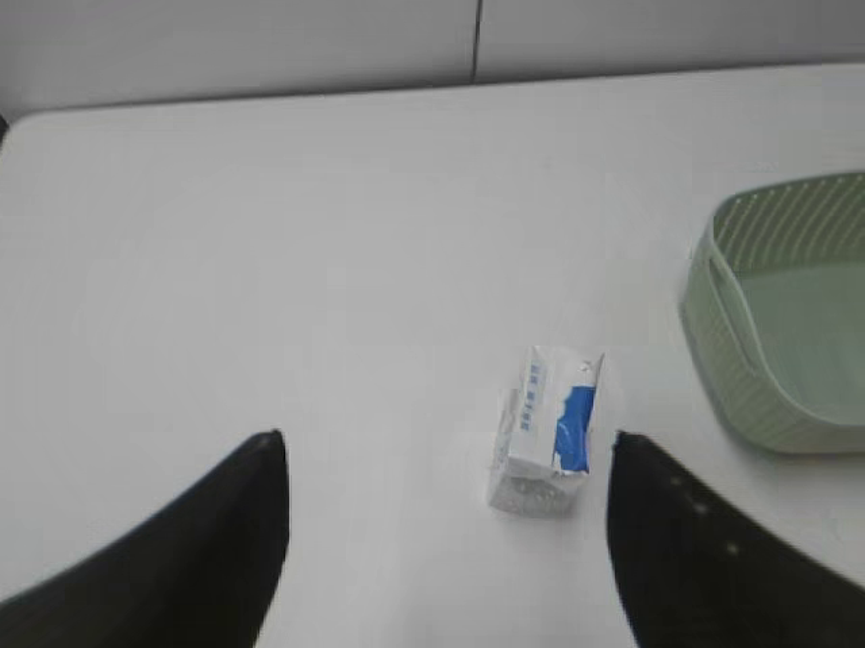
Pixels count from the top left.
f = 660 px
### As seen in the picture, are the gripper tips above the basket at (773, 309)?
no

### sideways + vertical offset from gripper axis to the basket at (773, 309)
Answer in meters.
0.228 meters right, then 0.092 meters down

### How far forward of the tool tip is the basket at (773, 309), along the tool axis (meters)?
0.331 meters

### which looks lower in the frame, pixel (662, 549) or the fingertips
pixel (662, 549)

